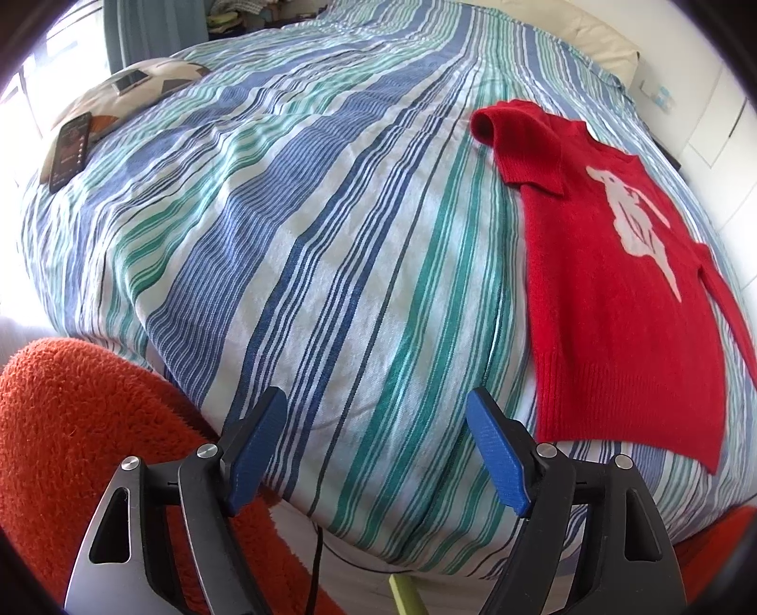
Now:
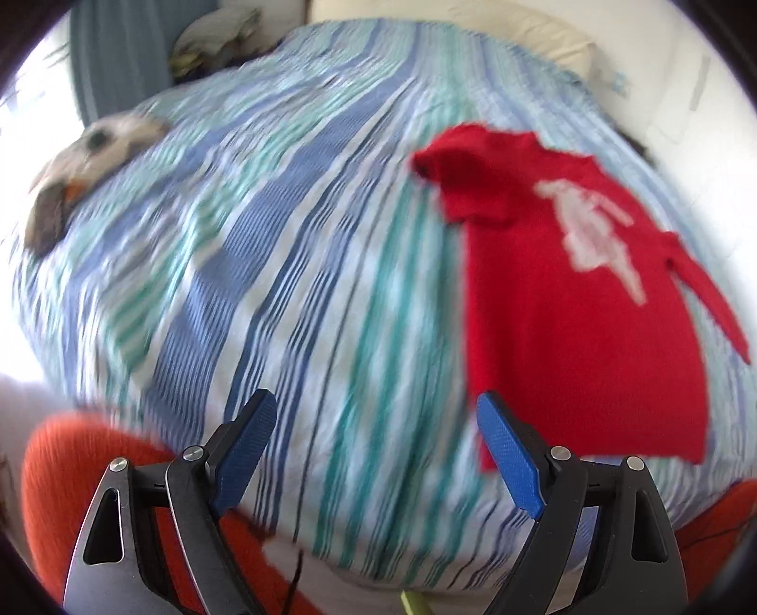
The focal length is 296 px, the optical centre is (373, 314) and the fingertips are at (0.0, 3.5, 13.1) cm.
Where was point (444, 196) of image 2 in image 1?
[500, 160]
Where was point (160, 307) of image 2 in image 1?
[185, 225]
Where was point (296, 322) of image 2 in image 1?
[347, 251]
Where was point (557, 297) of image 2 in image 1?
[609, 275]
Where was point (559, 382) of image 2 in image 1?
[612, 358]
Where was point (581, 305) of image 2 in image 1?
[630, 287]
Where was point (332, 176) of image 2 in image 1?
[387, 123]
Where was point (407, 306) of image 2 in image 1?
[469, 254]
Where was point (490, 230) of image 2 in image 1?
[546, 199]
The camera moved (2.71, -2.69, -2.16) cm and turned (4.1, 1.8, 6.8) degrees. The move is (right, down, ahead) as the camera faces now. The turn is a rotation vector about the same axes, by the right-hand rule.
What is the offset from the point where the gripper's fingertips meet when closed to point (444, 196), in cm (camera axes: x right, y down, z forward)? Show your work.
Same point in image 1: (500, 160)
Lens distortion: too large to triangulate
Depth by eye ~ 26.4 cm
Right of the camera ~ 6.8 cm
Down from the camera ~ -11.4 cm
Offset = (right, down, depth) - fingertips = (6.8, -11.4, 26.4) - (0.0, 3.5, 13.1) = (6.8, -14.9, 13.3) cm
Between the fingers? no
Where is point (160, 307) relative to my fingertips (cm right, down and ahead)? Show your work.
Same point in image 1: (185, 225)
Lens distortion: too large to triangulate
Depth by eye ~ 18.9 cm
Right of the camera ~ -16.9 cm
Down from the camera ~ -0.6 cm
Offset = (right, down, depth) - fingertips = (-16.9, -0.6, 18.9) - (0.0, 3.5, 13.1) = (-16.9, -4.1, 5.8) cm
Between the fingers? no
